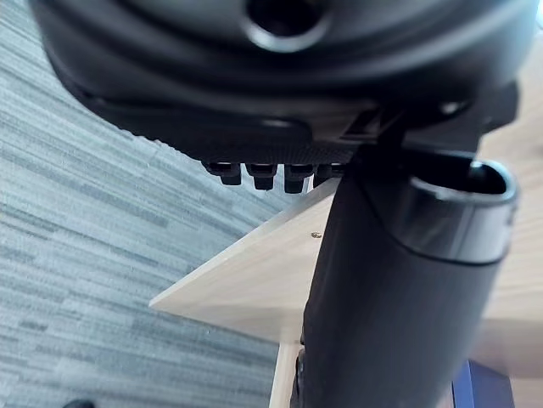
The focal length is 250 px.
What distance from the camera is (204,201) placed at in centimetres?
89.7

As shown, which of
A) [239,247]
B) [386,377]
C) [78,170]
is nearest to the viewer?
[386,377]

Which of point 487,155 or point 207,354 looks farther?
point 207,354

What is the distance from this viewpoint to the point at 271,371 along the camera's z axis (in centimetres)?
81.8

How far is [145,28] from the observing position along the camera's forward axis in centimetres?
4.0

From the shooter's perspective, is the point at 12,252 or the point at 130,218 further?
the point at 130,218

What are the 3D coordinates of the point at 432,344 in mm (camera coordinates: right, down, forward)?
(29, 25, 50)

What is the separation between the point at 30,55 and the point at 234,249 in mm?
1021

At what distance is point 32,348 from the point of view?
0.533 m

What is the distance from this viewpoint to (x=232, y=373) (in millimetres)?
749

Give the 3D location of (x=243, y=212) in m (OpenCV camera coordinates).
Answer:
(-0.150, -0.020, 0.976)

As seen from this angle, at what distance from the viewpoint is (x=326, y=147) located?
0.203 feet

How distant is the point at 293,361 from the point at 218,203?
590 mm

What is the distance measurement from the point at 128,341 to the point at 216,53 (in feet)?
2.564

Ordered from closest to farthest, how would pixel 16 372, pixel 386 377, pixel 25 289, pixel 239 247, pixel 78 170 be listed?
1. pixel 386 377
2. pixel 239 247
3. pixel 16 372
4. pixel 25 289
5. pixel 78 170

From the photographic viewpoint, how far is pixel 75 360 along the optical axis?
1.864ft

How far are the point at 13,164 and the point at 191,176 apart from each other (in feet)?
1.467

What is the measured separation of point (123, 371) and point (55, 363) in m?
0.141

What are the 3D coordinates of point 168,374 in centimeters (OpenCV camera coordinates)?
(-29.8, 41.0, 66.0)

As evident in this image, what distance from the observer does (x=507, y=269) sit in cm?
20.5

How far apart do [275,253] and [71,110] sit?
90.7 centimetres

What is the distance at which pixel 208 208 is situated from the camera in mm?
894

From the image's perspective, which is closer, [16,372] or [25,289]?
[16,372]
